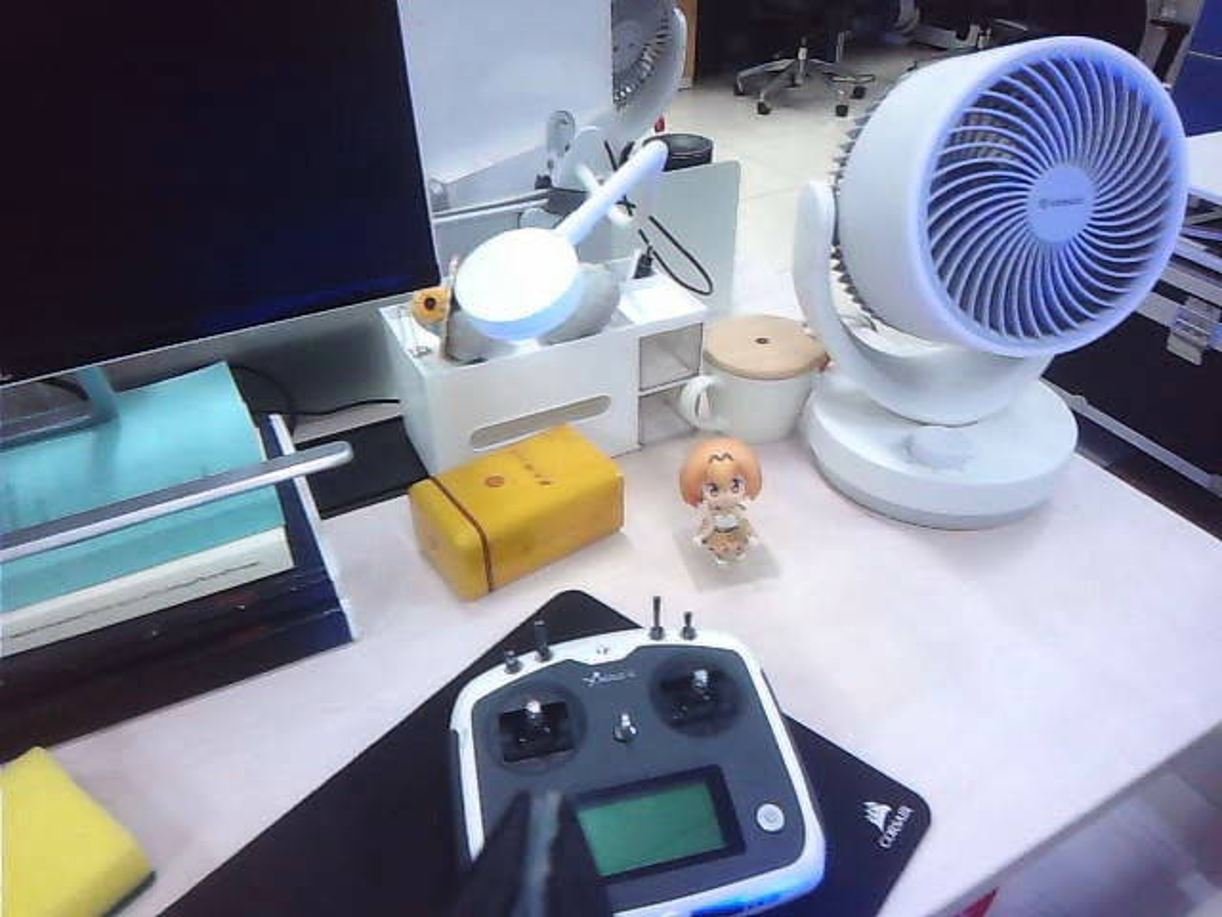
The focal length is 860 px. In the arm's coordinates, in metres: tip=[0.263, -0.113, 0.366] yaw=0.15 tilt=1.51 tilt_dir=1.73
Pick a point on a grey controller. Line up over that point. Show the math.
Grey controller: pixel (638, 763)
Spot straight below the gripper: below the image
Offset right in the image ≈ -0.005 m
Offset up in the image ≈ 0.227 m
Image right, in the arm's axes = (cos(yaw), sin(yaw)) = (cos(0.15), sin(0.15)) = (0.989, 0.149)
Image up, in the arm's axes = (-sin(yaw), cos(yaw)) = (-0.149, 0.989)
Move = offset right · image right + offset up · image up = -0.005 · (0.989, 0.149) + 0.227 · (-0.149, 0.989) = (-0.039, 0.224) m
New position = tip + move = (0.263, -0.113) + (-0.039, 0.224) = (0.224, 0.111) m
Length of the move = √((-0.039)² + 0.224²) = 0.227 m
Already lined up (within 0.02 m)? 0.227 ≥ 0.02, so no
